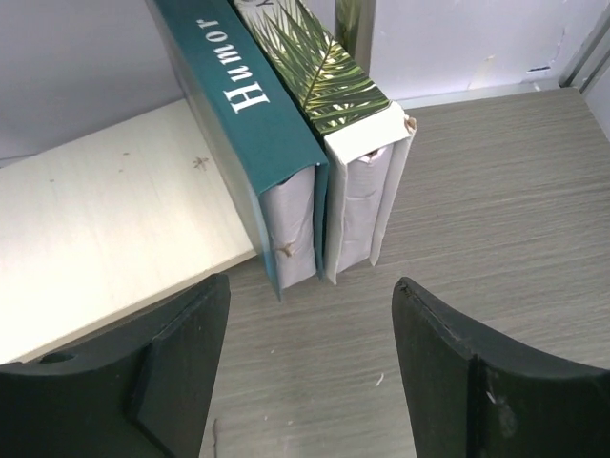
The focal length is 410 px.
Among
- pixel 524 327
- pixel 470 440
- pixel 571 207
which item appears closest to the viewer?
pixel 470 440

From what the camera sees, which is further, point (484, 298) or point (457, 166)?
point (457, 166)

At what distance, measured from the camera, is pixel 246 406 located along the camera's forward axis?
365mm

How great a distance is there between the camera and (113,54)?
424 millimetres

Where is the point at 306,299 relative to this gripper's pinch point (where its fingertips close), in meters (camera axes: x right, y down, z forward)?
(0.001, 0.049, 0.258)

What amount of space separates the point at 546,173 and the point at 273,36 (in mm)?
372

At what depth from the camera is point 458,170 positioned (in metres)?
0.466

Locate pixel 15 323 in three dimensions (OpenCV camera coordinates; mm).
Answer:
(-238, 78, 343)

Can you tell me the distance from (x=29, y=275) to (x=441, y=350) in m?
0.383

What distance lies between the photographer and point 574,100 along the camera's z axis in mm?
504

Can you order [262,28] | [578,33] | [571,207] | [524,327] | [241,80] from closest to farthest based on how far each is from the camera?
[241,80] < [262,28] < [524,327] < [571,207] < [578,33]

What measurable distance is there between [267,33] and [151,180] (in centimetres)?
21.9

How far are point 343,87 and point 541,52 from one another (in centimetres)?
42.0

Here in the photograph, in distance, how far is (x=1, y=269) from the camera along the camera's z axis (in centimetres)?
36.6

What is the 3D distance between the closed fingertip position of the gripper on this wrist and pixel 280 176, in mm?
61

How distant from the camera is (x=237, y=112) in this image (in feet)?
0.676

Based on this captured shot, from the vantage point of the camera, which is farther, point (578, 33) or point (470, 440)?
point (578, 33)

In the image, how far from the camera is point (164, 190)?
1.297 ft

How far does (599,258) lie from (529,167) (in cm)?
12.2

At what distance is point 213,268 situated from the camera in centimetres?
36.1

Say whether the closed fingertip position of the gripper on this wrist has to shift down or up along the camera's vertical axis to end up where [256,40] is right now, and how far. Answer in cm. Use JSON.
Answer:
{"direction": "up", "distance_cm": 12.6}

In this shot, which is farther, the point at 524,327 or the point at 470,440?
the point at 524,327

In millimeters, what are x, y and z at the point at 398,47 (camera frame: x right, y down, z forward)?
(106, -205, 464)

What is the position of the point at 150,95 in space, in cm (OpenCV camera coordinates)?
(-17.5, -15.0, 47.1)

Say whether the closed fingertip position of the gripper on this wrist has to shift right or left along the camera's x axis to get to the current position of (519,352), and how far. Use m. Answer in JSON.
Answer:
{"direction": "right", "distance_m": 0.041}

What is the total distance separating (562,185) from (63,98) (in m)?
0.562

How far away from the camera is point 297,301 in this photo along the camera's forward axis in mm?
406
